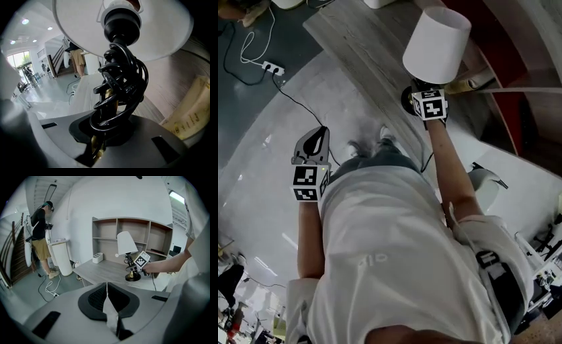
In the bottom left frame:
the grey wooden table at pixel <98, 271> range from camera: 21.1in
estimated depth of the small white organiser at pixel <97, 257>: 26.1in
relative depth the spot at pixel <69, 275> wrt the spot at pixel <75, 265>: 7.1in
depth at the spot at pixel <73, 222>: 32.7in
viewer distance to the spot at pixel <135, 230>: 18.5in
